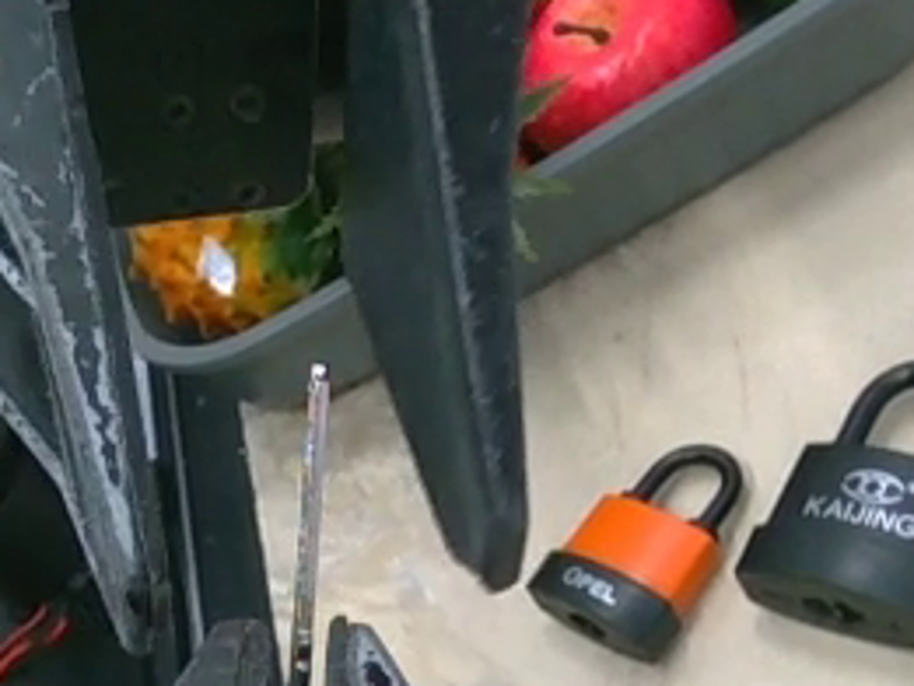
Q1. If a hand at the photo's centre retreats from the fruit tray @ 852,36, does it go right or left?
A1. left

Q2. If the goal is to get the fruit tray @ 852,36 farther from the photo's vertical midline, should I tap its right or left side?
A2. left

Q3. Tapping the black padlock @ 873,530 on its right side as the camera sees it: will that move the black padlock @ 873,530 away from the orange padlock @ 632,572?
A3. no

Q4. If the two objects switched spots, which would shift right in the camera's view, the black padlock @ 873,530 or the orange padlock @ 632,572?
A4. the orange padlock

